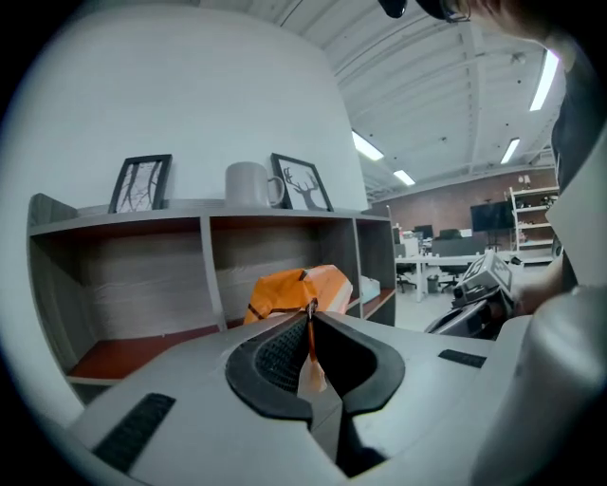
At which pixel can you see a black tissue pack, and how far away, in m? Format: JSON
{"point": null, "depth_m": null}

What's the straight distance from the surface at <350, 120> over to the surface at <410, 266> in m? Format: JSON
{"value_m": 2.88}

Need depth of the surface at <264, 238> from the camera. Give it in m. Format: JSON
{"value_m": 0.34}

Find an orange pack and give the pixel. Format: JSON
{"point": [296, 290]}

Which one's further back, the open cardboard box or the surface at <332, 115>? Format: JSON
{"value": null}

